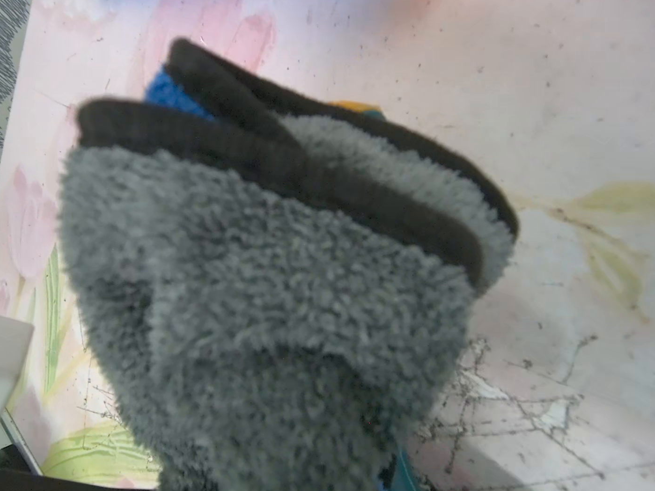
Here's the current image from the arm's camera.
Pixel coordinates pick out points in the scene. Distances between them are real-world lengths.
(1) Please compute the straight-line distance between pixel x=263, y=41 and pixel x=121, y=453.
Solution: 27.7 cm
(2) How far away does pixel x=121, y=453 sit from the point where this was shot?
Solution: 21.6 cm
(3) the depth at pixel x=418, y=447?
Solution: 14.2 cm
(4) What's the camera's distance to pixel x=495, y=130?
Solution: 13.4 cm
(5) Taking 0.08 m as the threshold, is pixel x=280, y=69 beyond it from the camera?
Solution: Yep
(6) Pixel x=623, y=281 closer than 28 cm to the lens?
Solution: Yep
